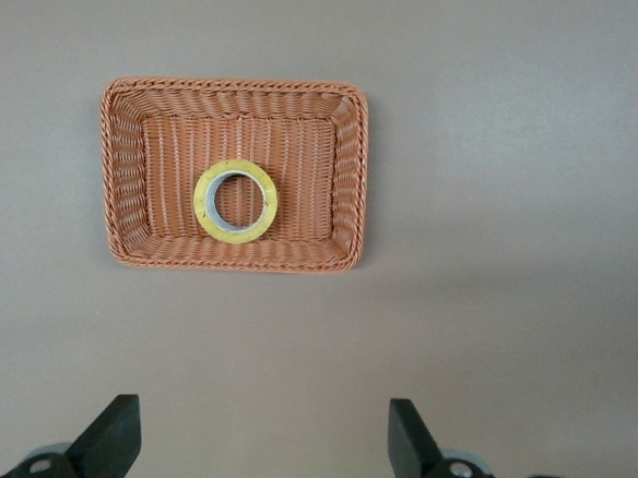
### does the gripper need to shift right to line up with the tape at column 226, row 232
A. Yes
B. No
B

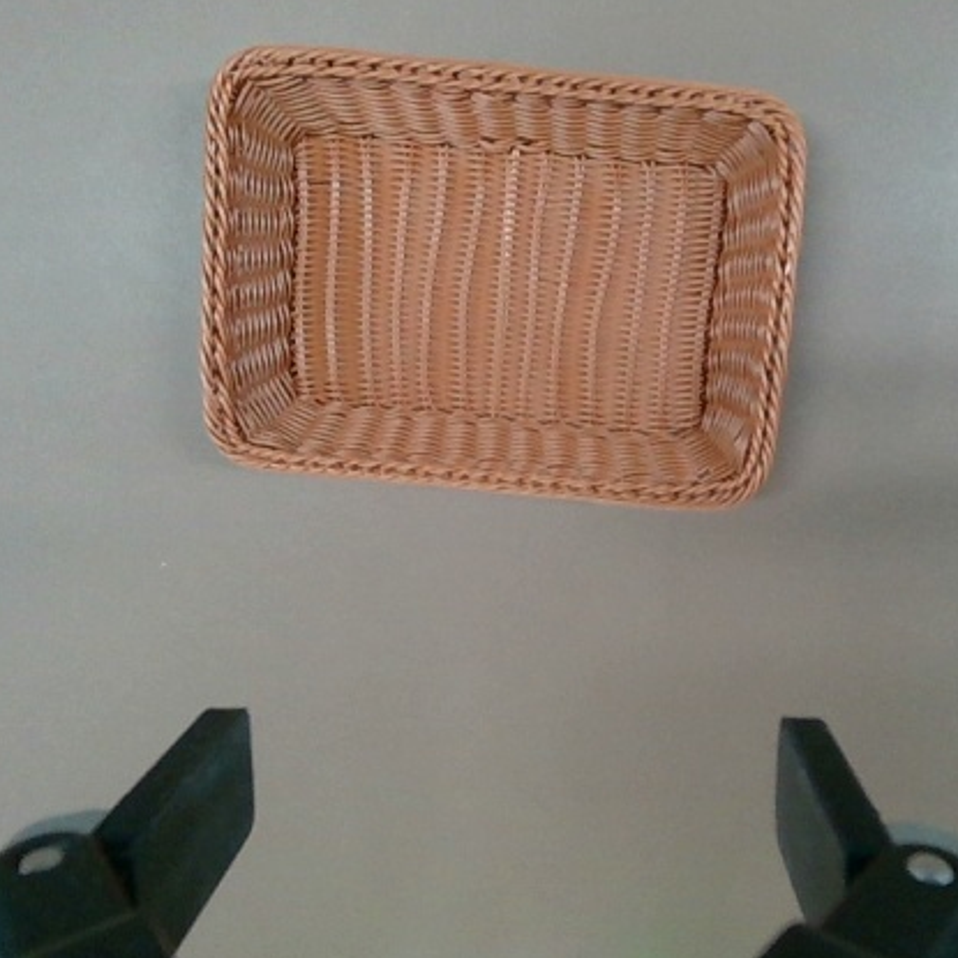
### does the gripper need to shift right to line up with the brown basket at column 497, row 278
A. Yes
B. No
B

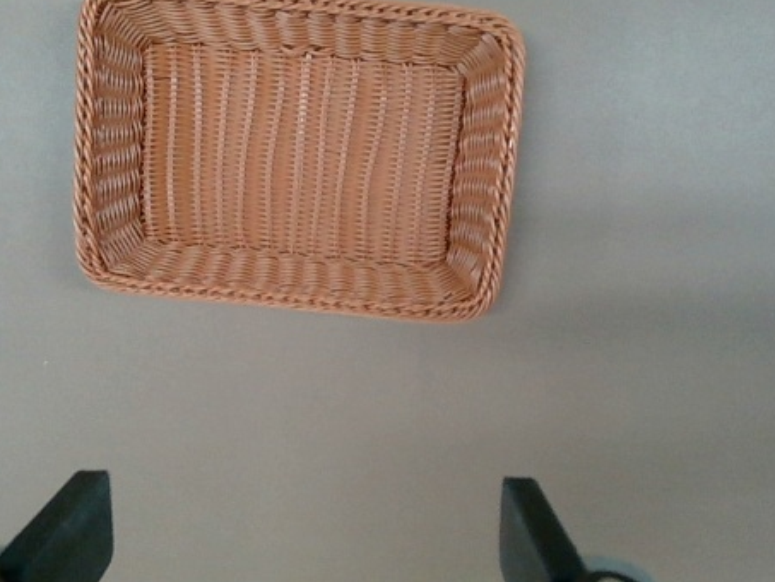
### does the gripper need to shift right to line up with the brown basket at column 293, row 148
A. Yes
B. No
B

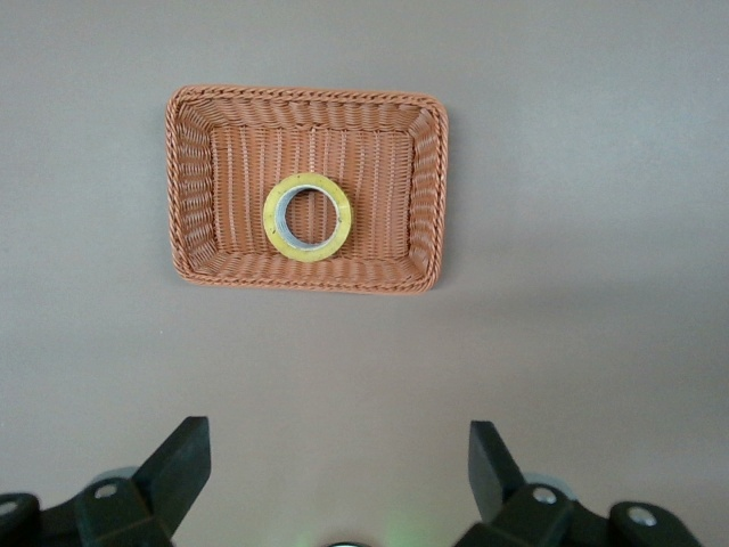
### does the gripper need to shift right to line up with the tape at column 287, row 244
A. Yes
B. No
B

